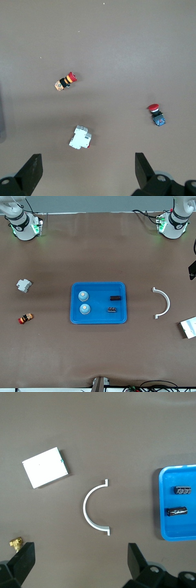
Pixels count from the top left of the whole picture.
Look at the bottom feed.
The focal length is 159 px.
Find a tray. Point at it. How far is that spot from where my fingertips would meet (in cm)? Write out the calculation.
Where the fingertips would meet: pixel (81, 551), depth ~ 16.4 cm
Tray: pixel (162, 514), depth ~ 54.5 cm
Ahead = object depth - fingertip depth = 54.5 - 16.4 = 38.1 cm
Right of the fingertips ~ 25.6 cm
Down from the fingertips ~ 1.7 cm
Total distance = sqrt(ahead**2 + right**2 + down**2) = sqrt(38.1**2 + 25.6**2 + 1.7**2) = 45.9 cm
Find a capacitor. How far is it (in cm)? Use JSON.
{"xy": [177, 511], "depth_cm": 54.6}
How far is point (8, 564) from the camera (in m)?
0.116
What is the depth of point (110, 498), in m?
0.577
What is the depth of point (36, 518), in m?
0.586
